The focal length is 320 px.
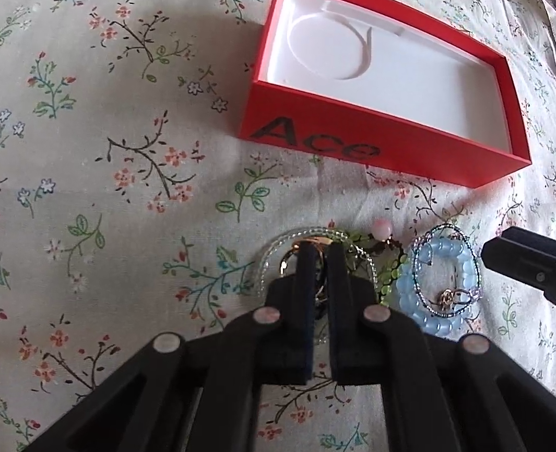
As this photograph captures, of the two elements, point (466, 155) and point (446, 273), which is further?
point (446, 273)

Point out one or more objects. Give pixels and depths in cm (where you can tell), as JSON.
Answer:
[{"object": "green bead bracelet", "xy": [388, 276]}, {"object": "red open box", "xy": [386, 156], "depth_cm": 17.4}, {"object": "light blue bead bracelet", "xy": [443, 250]}, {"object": "gold ring", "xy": [321, 240]}]

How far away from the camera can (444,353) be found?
0.226 ft

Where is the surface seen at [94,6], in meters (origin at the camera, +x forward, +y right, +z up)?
(0.155, -0.133, 0.139)

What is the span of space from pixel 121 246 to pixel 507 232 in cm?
22.4

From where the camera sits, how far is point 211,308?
6.00 inches

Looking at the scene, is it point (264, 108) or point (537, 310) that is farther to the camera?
point (537, 310)

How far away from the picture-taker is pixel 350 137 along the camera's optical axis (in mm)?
157

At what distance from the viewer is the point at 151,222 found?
151mm

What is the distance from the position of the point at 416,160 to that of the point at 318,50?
8.7 centimetres

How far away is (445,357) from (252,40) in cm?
20.5

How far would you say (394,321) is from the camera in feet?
0.254

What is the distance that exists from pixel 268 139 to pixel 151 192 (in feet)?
0.228

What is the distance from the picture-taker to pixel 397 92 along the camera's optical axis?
0.165m

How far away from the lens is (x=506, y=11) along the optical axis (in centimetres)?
31.1

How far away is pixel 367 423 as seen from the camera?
0.154 metres

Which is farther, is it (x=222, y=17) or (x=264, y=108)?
(x=222, y=17)

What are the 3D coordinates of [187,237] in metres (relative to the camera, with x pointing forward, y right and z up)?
(0.154, -0.045, -0.006)
